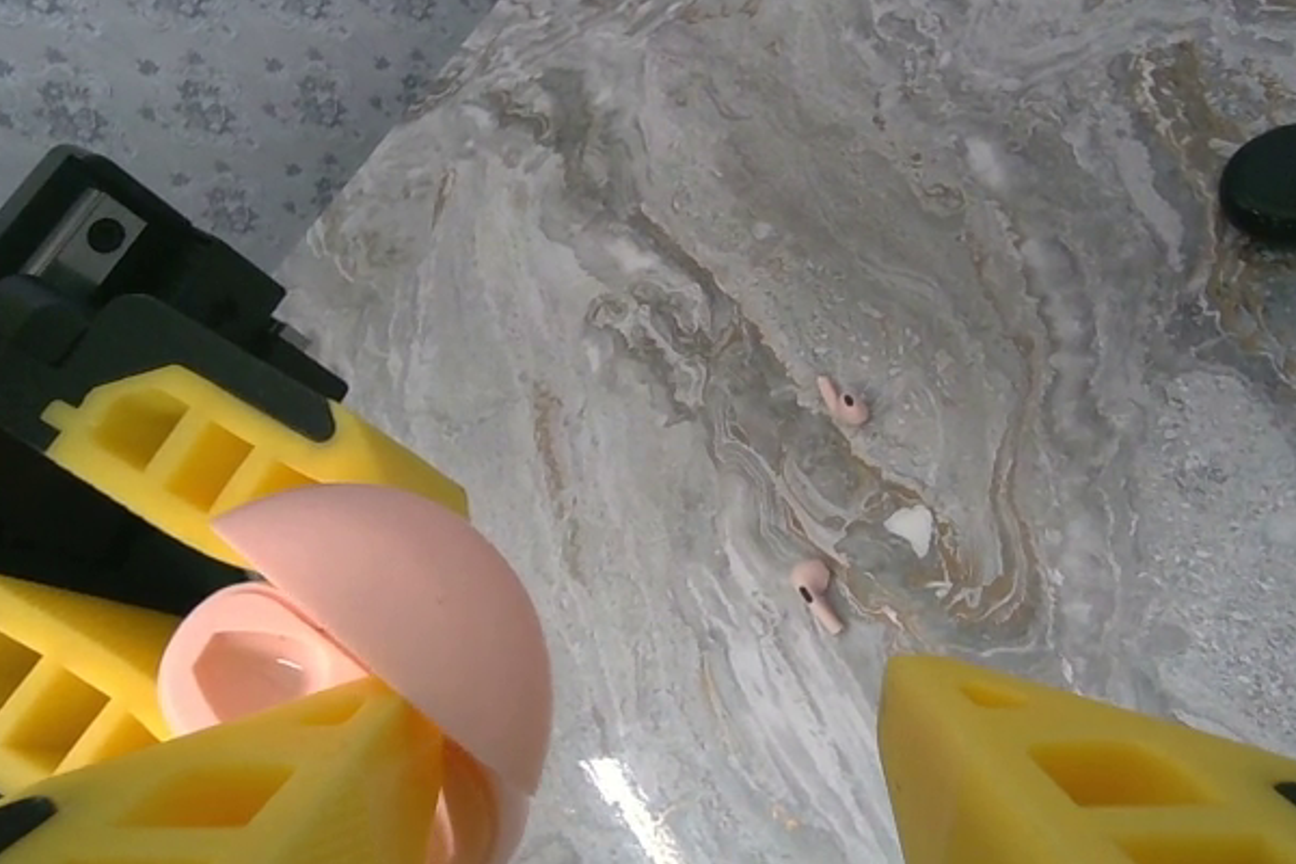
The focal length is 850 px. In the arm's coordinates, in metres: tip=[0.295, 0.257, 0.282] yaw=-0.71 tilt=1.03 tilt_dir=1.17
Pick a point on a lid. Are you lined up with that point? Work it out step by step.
Lid: pixel (420, 608)
Going straight down, the gripper lands at: (999, 793)
Gap right in the image ≈ -0.014 m
Gap up in the image ≈ 0.007 m
Image right, in the arm's axes = (cos(yaw), sin(yaw)) = (cos(-0.71), sin(-0.71)) = (0.758, -0.652)
Image up, in the arm's axes = (-sin(yaw), cos(yaw)) = (0.652, 0.758)
Move = gap right × image right + gap up × image up = -0.014 × (0.758, -0.652) + 0.007 × (0.652, 0.758) = (-0.006, 0.014) m
Goal = tip + move = (0.295, 0.257) + (-0.006, 0.014) = (0.289, 0.271) m
Length of the move = √((-0.006)² + 0.014²) = 0.015 m
Lined up (within 0.02 m)? 0.015 < 0.02, so yes
